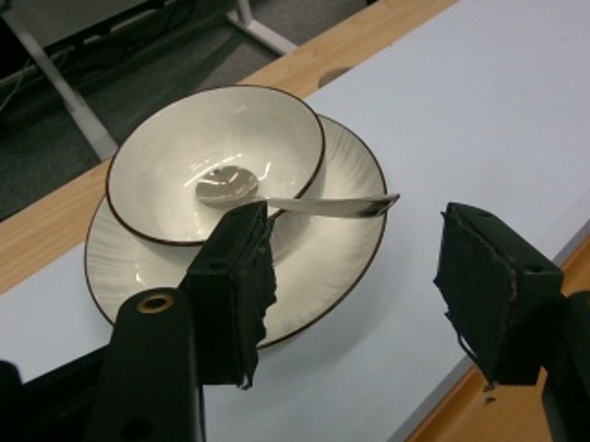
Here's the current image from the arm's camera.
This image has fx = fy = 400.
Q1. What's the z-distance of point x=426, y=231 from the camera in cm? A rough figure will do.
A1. 25 cm

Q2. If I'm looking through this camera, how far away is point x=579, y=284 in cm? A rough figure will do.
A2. 20 cm

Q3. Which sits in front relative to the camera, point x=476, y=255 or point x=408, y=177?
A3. Point x=476, y=255

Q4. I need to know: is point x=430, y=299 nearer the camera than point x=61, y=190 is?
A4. Yes

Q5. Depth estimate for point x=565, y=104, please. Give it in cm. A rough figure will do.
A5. 29 cm

